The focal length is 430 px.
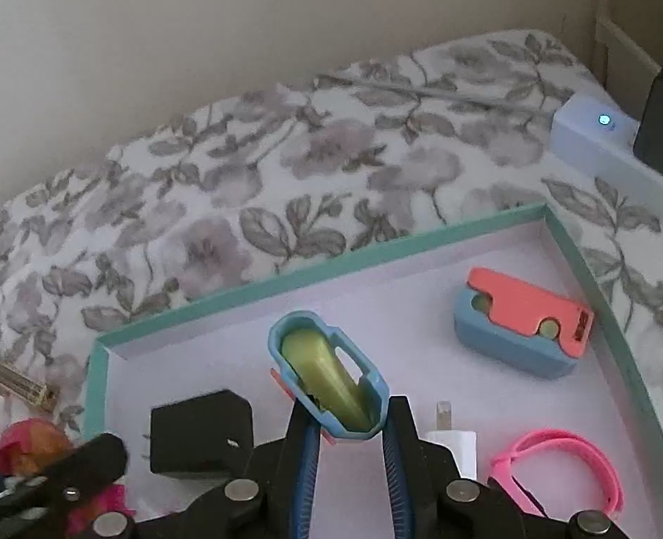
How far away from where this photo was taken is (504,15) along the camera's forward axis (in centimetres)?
39.2

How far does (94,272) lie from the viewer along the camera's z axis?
324mm

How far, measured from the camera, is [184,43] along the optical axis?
1.309ft

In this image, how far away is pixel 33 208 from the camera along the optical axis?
17.18 inches

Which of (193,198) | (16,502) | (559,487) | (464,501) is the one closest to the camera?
(464,501)

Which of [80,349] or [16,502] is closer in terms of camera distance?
[16,502]

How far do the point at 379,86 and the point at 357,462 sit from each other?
1.015 feet

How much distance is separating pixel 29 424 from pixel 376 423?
0.500 feet

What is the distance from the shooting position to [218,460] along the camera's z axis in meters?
0.19

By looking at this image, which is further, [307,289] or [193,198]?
[193,198]

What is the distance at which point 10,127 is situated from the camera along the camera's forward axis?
16.88 inches

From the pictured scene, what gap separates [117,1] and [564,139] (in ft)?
1.44

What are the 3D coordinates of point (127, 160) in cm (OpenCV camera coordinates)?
(-21.7, -11.7, 41.5)

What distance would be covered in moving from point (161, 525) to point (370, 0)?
0.46 m

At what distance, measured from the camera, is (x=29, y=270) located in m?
0.37

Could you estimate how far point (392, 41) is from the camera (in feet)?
1.37

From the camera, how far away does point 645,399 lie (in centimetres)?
15.2

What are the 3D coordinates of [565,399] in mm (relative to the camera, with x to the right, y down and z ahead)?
(116, 63, 186)

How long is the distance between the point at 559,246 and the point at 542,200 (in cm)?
5.3

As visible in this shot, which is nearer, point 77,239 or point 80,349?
point 80,349

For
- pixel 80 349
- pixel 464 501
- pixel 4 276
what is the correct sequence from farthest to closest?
pixel 4 276
pixel 80 349
pixel 464 501

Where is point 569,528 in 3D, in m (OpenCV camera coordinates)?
(0.044, 0.047, 0.060)

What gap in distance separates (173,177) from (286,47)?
18.5 cm
